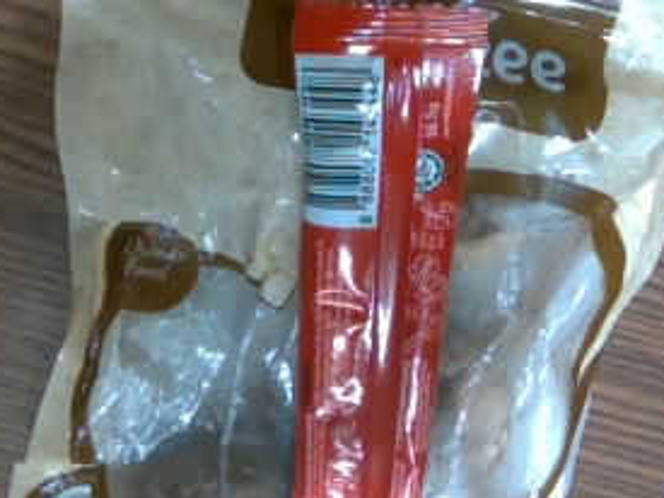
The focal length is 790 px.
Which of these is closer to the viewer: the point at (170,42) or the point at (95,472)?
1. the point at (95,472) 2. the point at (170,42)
2
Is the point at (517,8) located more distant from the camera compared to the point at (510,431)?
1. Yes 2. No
2
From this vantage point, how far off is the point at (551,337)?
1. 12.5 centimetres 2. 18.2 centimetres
2
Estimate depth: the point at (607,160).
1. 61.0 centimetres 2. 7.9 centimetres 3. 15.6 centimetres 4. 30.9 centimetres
3
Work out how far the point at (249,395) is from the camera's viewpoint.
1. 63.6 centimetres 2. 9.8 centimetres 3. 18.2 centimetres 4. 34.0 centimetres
3
